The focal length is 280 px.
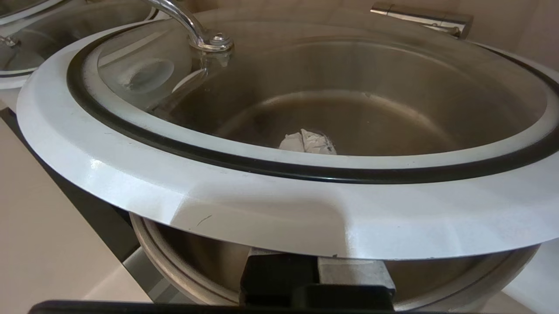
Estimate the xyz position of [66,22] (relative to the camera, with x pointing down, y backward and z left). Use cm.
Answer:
(-27.3, -55.2, 43.1)

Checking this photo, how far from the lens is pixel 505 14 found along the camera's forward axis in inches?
11.55

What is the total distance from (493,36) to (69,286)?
0.527 metres

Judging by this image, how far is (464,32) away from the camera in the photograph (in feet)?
1.020

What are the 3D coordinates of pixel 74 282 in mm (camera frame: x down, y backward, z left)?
(129, -284, 213)

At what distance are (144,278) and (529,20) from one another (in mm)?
468

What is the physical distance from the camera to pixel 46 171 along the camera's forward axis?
410mm

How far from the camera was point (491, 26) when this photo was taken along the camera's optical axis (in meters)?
0.305

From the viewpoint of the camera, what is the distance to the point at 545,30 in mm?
274

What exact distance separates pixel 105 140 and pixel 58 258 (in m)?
0.307

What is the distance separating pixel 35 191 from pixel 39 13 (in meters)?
0.529

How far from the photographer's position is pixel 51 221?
34.6 centimetres

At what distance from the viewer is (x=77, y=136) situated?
0.316 feet

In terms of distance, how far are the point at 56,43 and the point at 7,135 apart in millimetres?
191

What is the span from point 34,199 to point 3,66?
226 millimetres

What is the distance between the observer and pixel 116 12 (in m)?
0.585

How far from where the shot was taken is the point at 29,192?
0.387 metres

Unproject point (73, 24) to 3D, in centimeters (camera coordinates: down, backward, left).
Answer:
(-27.1, -55.8, 42.1)
